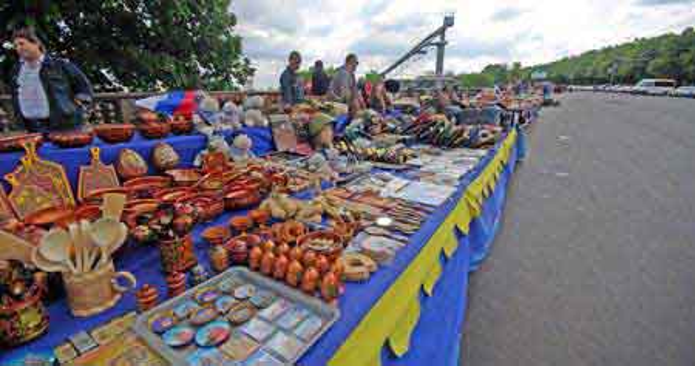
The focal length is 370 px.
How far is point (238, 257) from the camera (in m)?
1.608
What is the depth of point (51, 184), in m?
1.854
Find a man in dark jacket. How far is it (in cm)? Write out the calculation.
Position in the image: (47, 87)
Edge pixels: (17, 30), (68, 128)
Span in pixels = sqrt((68 - 17)^2 + (128 - 30)^2) = 110 px
True span: about 80.0 cm
Distance = focal length * true span / span in pixels = 370 * 80.0 / 110 = 269.1 cm
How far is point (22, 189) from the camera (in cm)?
177.4
